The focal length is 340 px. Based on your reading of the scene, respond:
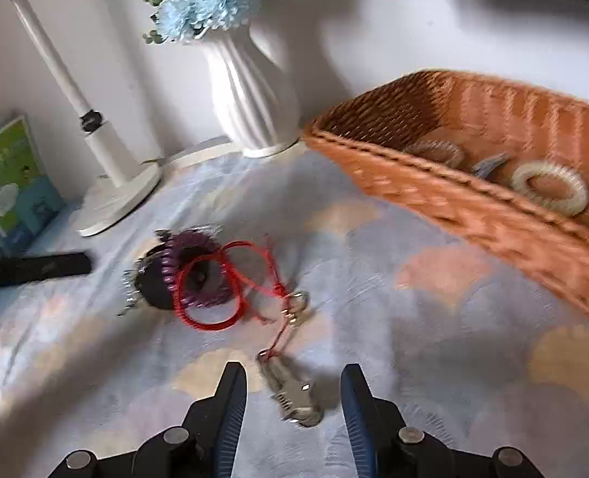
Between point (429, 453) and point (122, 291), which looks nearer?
point (429, 453)

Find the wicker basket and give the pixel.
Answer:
(503, 229)

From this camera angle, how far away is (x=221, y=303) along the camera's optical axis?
0.730 feet

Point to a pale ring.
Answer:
[549, 188]

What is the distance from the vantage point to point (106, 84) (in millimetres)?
457

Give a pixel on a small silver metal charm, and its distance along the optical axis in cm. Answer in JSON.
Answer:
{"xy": [293, 395], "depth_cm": 14.4}

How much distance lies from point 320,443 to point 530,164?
22.1 cm

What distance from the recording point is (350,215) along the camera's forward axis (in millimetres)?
251

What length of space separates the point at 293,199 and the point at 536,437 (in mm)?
253

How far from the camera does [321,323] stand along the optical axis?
0.603 feet

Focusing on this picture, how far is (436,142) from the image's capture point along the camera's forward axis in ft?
0.847

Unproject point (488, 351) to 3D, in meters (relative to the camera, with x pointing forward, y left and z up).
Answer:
(0.136, -0.094, -0.051)

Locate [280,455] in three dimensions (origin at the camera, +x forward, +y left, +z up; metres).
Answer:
(0.130, 0.006, -0.098)

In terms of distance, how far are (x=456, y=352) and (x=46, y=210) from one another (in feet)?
2.682

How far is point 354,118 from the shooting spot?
26.3 cm

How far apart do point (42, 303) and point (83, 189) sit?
39.4 centimetres

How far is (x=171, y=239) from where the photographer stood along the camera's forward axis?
9.10 inches

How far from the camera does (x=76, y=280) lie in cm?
33.3

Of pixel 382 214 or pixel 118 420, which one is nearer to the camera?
pixel 118 420

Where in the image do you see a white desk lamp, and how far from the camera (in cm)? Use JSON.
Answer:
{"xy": [99, 142], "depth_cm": 42.7}

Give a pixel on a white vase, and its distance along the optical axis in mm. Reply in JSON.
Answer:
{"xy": [252, 93], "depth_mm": 334}
